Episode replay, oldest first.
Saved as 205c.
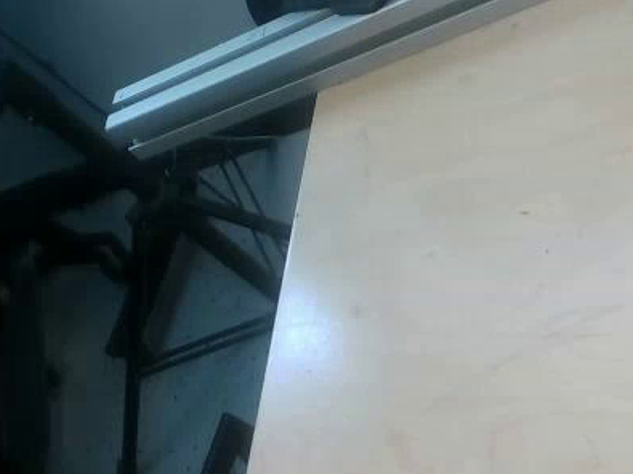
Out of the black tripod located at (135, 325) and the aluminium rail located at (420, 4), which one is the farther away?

the black tripod

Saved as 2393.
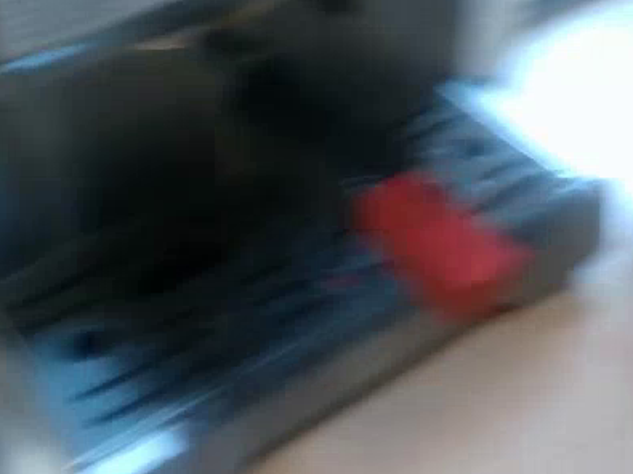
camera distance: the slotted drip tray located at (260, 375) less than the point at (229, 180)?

yep

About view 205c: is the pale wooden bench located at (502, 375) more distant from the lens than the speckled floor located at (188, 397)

nope

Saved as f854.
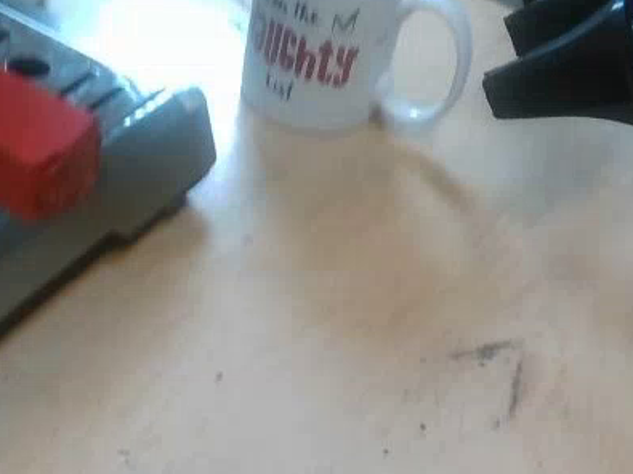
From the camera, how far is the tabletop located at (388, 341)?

423 mm

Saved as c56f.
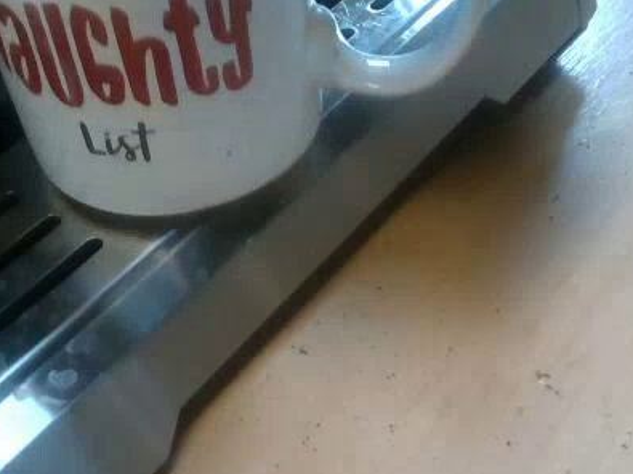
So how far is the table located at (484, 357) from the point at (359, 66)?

92 mm

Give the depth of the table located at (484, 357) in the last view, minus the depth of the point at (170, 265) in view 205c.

-1534 mm

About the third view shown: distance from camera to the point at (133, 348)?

393 mm

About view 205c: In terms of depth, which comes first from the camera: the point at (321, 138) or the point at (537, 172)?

the point at (537, 172)

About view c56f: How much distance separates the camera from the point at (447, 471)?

255 mm

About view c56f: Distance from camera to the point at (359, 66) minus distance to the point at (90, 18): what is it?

51 mm

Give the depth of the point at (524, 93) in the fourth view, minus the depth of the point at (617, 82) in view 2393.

-296 mm

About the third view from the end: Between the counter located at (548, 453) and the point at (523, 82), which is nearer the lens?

the counter located at (548, 453)

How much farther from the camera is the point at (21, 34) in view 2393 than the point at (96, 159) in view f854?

53 mm

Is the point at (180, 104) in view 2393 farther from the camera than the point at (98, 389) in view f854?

yep

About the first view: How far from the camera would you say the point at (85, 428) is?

1690 mm

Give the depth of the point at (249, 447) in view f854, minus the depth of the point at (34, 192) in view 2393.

-60 mm

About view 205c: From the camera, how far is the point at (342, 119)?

454 mm

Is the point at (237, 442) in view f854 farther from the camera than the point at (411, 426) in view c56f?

yep

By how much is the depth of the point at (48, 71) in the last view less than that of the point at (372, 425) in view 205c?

135 mm

